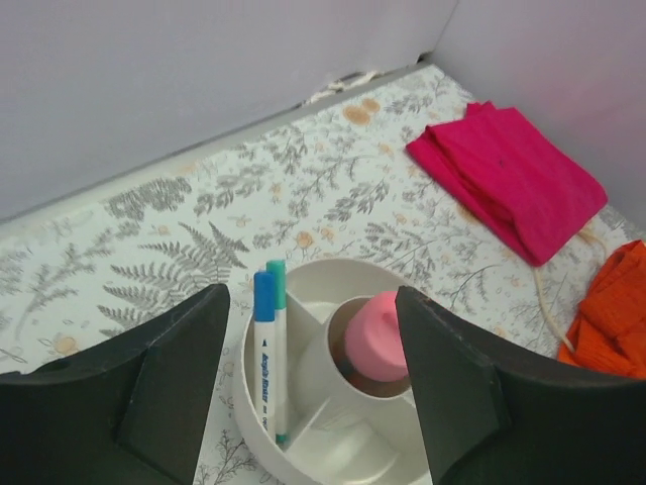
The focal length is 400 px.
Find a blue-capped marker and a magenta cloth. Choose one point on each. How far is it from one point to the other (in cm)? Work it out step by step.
Blue-capped marker: at (263, 278), depth ≈ 24.1 cm
Magenta cloth: at (492, 161), depth ≈ 54.0 cm
Offset in the image plane ≈ 30.6 cm
Depth offset = 54.0 - 24.1 = 29.9 cm
Total distance = √(offset in the image plane² + depth offset²) = √(30.6² + 29.9²) = 42.8 cm
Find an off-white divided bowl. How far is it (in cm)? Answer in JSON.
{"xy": [324, 457], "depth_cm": 25.3}
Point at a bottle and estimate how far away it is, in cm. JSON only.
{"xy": [368, 358], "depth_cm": 20.0}
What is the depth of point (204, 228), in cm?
38.2
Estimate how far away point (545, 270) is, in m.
0.484
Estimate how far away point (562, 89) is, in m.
0.613
